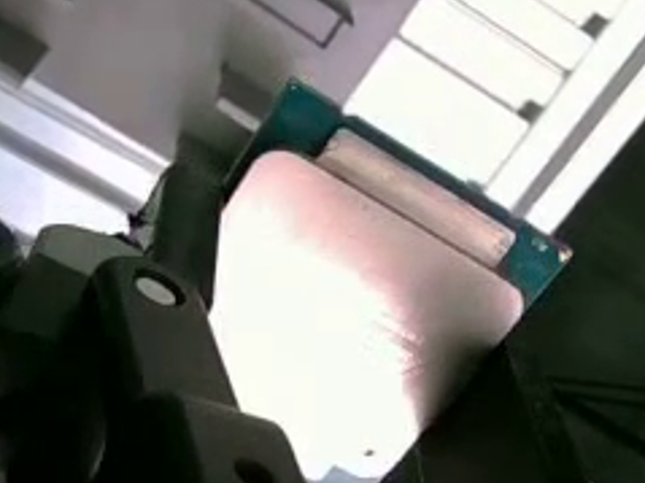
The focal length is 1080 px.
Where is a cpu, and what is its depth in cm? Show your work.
Pixel: (360, 279)
Edges: (217, 229), (462, 377)
Apparent size = √((462 − 217)² + (377 − 229)²) = 286 px
Physical size ≈ 4.0 cm
Depth = focal length × physical size ÷ apparent size = 1080 × 4.0 ÷ 286 = 15.1 cm
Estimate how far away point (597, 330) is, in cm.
141.5
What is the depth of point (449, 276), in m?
0.142
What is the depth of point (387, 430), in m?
0.156
